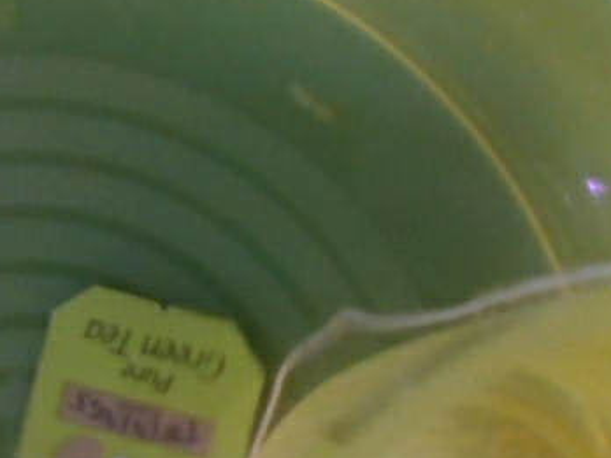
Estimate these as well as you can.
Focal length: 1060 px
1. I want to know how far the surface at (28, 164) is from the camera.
about 5.4 in
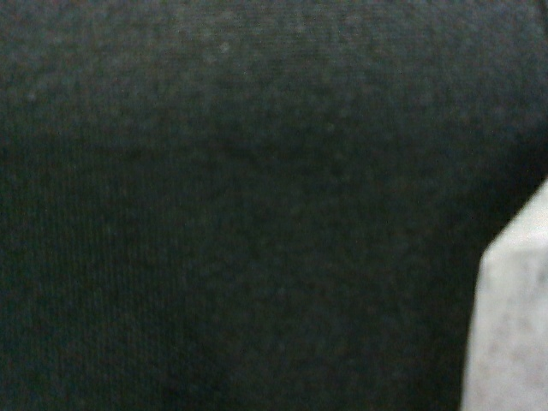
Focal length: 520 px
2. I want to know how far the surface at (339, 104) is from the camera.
about 2.0 in
